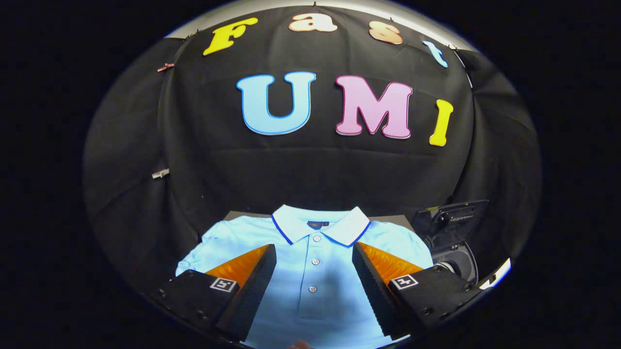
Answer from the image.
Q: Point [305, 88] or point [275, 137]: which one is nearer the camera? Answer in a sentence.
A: Of point [305, 88] and point [275, 137], nearest the camera position is point [305, 88].
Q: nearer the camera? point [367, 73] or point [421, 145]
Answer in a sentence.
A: Between point [367, 73] and point [421, 145], the one more in the foreground is point [367, 73].
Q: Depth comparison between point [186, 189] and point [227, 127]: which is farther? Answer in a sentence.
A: Of point [186, 189] and point [227, 127], the camera is farther from point [186, 189].
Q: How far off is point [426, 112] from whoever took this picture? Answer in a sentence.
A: The distance from the camera to point [426, 112] comes out to 579 mm.
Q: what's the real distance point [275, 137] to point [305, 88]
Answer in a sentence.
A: In the real scene, point [275, 137] and point [305, 88] are separated by 279 mm, point to point.
